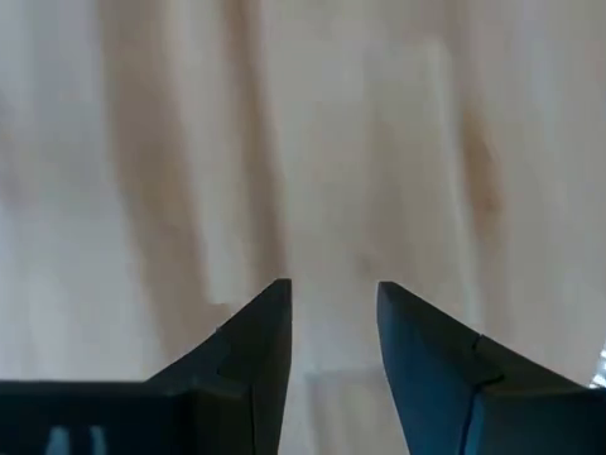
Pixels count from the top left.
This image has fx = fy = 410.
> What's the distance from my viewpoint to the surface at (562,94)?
approximately 18.5cm
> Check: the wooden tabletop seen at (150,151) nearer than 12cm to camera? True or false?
false
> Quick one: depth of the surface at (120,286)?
approximately 21.7cm
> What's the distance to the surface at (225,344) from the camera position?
approximately 6.8cm
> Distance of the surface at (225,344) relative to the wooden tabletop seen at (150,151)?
approximately 17.2cm
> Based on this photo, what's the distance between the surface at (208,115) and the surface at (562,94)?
approximately 16.9cm
